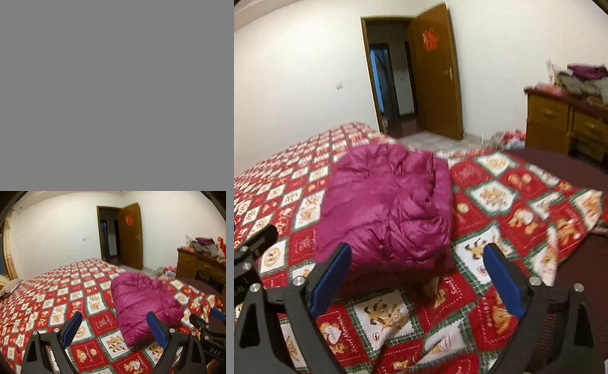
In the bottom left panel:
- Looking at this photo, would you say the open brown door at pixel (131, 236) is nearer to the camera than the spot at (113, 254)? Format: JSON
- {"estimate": true}
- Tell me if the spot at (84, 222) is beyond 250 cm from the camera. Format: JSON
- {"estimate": false}
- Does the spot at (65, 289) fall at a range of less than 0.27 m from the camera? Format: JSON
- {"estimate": false}
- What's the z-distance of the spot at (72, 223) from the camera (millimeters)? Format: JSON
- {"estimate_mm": 1521}
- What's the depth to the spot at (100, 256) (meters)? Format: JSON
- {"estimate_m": 2.306}
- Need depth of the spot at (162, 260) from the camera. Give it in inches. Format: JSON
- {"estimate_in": 69.2}
